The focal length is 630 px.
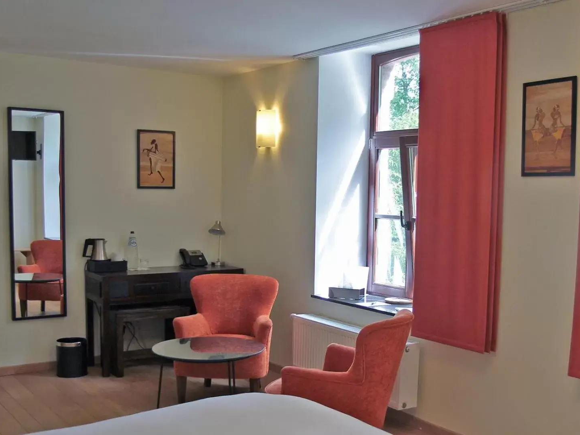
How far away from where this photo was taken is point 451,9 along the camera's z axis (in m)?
3.49

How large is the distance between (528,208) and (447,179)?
492 millimetres

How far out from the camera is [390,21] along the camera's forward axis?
3779mm

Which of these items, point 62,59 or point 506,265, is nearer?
point 506,265

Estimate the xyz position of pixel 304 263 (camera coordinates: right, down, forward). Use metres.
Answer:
(0.11, 0.35, 4.84)

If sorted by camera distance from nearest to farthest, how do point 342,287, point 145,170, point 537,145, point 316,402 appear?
point 316,402, point 537,145, point 342,287, point 145,170

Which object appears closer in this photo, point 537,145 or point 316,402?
point 316,402

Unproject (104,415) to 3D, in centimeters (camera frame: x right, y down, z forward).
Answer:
(-119, 127, 403)

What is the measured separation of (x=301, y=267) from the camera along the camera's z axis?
487cm

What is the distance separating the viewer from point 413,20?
3.75 meters

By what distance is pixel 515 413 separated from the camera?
3458mm

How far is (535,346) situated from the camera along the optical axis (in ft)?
11.0

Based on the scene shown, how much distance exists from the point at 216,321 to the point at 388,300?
1239 millimetres

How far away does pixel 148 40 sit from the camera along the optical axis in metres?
4.34

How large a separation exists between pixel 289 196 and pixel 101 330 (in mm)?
1807

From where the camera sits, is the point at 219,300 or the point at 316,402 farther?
the point at 219,300

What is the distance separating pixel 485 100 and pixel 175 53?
7.93 ft

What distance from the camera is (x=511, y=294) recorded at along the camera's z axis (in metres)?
3.48

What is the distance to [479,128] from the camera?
3.52 m

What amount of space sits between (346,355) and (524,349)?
95 centimetres

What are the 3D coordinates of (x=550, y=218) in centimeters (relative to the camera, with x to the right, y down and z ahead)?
(135, 1, 332)

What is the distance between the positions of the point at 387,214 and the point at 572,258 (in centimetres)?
163

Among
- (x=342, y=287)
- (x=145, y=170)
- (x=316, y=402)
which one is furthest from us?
(x=145, y=170)
